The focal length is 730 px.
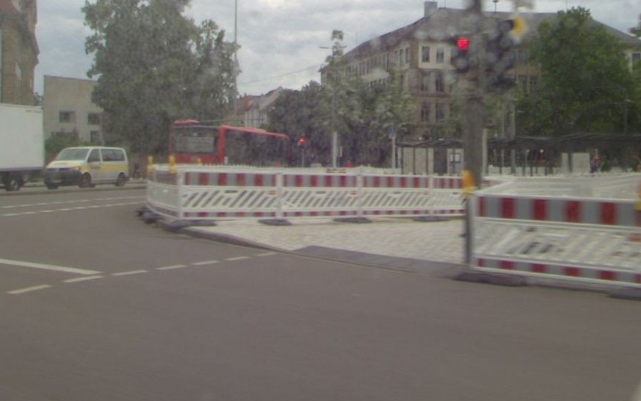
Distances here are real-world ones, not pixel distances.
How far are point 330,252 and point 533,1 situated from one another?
490 centimetres

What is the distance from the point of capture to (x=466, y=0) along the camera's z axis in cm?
1015

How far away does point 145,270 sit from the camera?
368 inches

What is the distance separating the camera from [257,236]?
13216 millimetres

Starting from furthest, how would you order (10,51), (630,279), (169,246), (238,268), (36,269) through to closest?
(10,51) > (169,246) > (238,268) > (36,269) > (630,279)

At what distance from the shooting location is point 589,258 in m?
11.1

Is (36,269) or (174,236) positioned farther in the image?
(174,236)

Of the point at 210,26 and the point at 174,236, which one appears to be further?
the point at 210,26

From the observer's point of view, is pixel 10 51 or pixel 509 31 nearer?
pixel 509 31

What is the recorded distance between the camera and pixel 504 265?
9174mm

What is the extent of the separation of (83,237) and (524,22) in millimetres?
8375

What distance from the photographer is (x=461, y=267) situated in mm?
10101

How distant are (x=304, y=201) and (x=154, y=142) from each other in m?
45.2

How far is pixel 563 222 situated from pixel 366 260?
10.8ft

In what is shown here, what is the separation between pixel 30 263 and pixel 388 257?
5.09m

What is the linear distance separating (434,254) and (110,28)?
6673 centimetres

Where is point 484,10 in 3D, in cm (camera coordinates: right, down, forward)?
(234, -261, 1027)

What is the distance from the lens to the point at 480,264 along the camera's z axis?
933 centimetres

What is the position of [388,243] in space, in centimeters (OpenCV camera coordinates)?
(116, 68, 1266)

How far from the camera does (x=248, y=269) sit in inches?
385

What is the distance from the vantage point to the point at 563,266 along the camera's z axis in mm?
10603

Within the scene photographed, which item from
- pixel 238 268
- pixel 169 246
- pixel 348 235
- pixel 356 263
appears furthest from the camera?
pixel 348 235

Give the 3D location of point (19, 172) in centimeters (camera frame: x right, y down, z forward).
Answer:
(-1170, -107, 2838)
